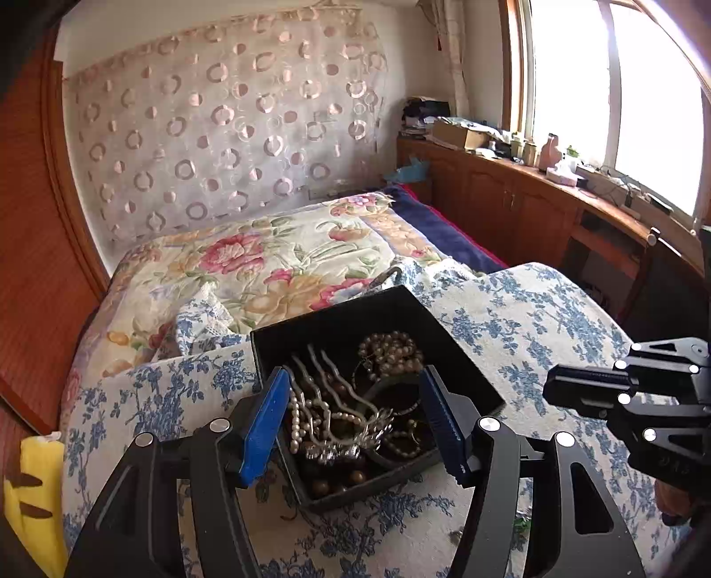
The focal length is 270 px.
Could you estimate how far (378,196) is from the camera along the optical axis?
132.6 centimetres

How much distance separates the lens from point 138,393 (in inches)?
7.89

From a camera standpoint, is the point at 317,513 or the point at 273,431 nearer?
the point at 273,431

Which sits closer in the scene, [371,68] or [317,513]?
[317,513]

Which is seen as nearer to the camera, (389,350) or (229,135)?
(389,350)

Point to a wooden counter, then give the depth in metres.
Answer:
[556, 191], 0.924 metres

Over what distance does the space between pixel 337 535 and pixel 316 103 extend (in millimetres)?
2077

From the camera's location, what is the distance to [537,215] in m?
1.074

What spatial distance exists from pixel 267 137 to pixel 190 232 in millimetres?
918

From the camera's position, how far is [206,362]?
234 mm

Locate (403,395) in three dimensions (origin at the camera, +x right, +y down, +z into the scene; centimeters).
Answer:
(3.6, 6.9, 19.4)

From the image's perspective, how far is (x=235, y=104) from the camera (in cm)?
131.3

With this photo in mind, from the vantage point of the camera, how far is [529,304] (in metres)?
0.281

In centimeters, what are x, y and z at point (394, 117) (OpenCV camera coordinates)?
(31.1, -145.5, 177.1)

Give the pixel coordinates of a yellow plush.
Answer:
(31, 489)

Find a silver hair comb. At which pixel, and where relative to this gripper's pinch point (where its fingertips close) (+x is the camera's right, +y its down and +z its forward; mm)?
(338, 414), offset (-11, 42, 48)

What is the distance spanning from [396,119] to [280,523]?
2322 millimetres

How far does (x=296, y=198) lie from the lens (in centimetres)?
192.1

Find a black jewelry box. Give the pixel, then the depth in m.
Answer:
[338,325], 0.213 m

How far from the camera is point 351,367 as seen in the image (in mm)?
219

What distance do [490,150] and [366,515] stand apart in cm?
180.8
